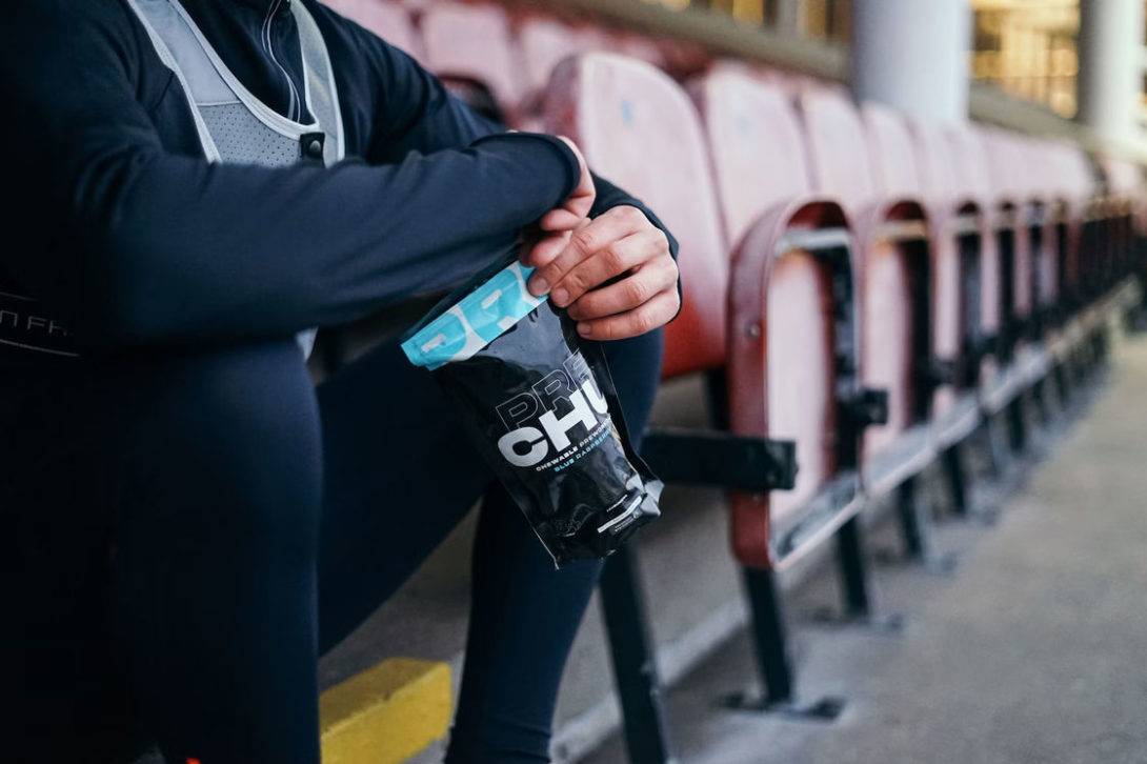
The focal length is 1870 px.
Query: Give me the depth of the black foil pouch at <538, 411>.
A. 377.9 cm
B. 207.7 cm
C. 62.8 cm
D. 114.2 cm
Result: D.
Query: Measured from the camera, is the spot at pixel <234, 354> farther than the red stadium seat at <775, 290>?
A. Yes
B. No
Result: B.
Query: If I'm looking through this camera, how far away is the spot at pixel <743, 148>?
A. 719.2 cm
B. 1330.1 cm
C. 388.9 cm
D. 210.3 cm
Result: D.
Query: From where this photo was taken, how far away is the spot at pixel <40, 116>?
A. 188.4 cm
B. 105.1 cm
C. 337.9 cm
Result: B.
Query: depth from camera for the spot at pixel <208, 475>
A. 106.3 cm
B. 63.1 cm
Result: A.
